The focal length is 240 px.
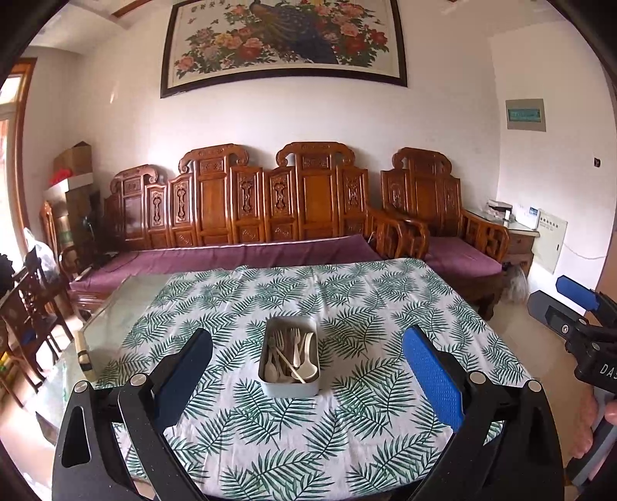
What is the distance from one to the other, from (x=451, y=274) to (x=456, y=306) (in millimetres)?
498

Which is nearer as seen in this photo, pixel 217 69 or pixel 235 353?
pixel 235 353

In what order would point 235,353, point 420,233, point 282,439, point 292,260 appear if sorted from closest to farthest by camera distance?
point 282,439 → point 235,353 → point 420,233 → point 292,260

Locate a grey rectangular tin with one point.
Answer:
[290,390]

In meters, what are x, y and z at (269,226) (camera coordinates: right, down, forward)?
(-0.255, -0.236, 1.533)

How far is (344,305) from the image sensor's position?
28.00 inches

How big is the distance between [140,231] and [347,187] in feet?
5.127

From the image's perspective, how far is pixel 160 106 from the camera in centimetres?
121.8

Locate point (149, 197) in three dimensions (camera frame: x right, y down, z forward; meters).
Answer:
(-1.185, -0.486, 1.432)

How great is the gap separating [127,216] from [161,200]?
365mm

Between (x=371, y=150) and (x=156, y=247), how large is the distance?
1.708 m

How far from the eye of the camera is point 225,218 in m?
1.506

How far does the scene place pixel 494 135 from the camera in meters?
1.422

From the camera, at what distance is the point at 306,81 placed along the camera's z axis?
1.265 m

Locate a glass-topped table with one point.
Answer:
[116,308]

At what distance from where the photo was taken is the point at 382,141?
4.797 ft

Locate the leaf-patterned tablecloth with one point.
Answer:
(366, 308)

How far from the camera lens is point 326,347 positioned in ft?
1.818

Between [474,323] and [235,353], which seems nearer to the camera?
[235,353]

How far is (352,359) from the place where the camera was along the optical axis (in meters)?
0.514
